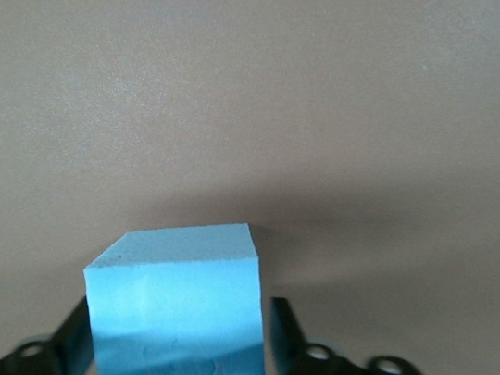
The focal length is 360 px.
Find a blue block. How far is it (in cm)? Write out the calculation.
Position in the image: (174, 294)
Endpoints: (91, 321), (260, 311)
Size in pixels = √((260 - 91)² + (321 - 311)²) = 169 px
Actual size ≈ 5.4 cm
Depth = focal length × actual size / size in pixels = 360 × 5.4 / 169 = 11.5 cm
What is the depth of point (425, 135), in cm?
17.3
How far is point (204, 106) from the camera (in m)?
0.174
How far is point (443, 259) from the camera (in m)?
0.177
